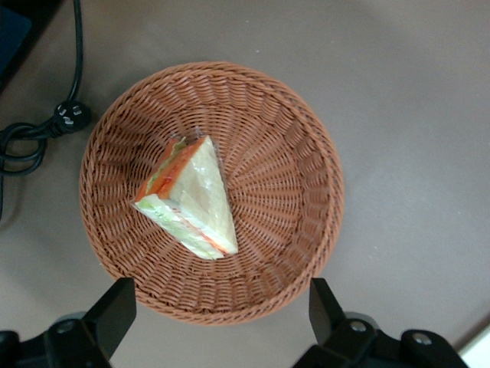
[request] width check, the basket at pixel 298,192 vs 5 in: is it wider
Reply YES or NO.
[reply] YES
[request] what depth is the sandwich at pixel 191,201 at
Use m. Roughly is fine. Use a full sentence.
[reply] From where the picture was taken, the sandwich at pixel 191,201 is about 0.27 m away.
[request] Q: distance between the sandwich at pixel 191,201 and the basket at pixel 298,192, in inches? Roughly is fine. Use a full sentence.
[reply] The real-world distance between the sandwich at pixel 191,201 and the basket at pixel 298,192 is approximately 6 in.
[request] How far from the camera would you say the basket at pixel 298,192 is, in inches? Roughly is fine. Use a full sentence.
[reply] Looking through the camera, the basket at pixel 298,192 is about 14 in away.
